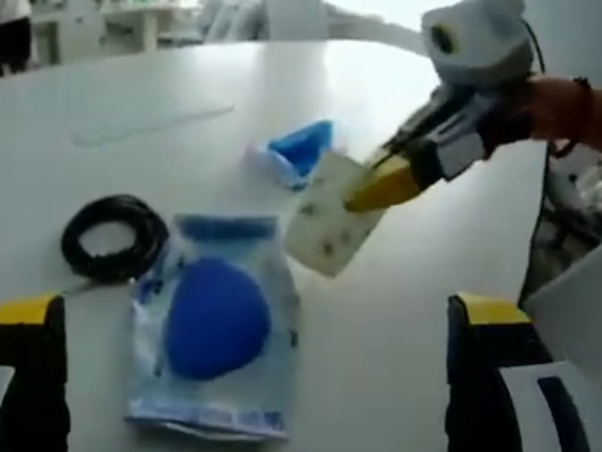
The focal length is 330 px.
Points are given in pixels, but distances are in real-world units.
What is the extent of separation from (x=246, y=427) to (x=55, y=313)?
0.480 ft

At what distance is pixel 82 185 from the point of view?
343mm

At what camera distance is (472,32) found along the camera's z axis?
173mm

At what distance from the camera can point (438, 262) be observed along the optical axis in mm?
349

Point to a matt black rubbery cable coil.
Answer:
(116,236)

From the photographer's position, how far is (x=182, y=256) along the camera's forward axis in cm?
28.5

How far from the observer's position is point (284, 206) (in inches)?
15.29

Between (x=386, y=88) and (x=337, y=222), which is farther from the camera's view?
(x=386, y=88)

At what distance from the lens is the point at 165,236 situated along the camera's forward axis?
304mm

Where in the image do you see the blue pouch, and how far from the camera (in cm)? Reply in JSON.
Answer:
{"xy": [213, 325], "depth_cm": 24.0}

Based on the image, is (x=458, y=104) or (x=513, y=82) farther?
(x=458, y=104)

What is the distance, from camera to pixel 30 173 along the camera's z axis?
0.336 m

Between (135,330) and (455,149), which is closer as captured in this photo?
(455,149)

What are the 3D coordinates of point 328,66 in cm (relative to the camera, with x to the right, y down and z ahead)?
(10.5, -53.2, 103.7)

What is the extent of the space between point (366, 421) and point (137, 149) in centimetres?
44.0

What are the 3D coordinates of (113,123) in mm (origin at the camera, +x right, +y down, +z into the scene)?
(-319, -166, 483)

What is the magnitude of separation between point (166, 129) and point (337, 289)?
38.0 centimetres

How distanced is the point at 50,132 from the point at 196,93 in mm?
327

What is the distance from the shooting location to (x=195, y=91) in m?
0.651
